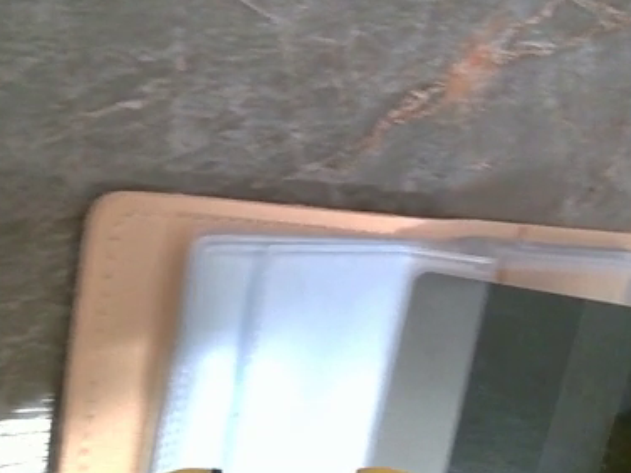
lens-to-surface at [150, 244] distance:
10.1 cm
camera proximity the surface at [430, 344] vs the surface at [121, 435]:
the surface at [121, 435]
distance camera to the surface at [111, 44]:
9.3 cm
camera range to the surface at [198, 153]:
10.6 cm
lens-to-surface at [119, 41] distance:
9.4 cm
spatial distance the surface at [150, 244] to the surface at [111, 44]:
3.0 cm
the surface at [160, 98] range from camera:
9.9 cm
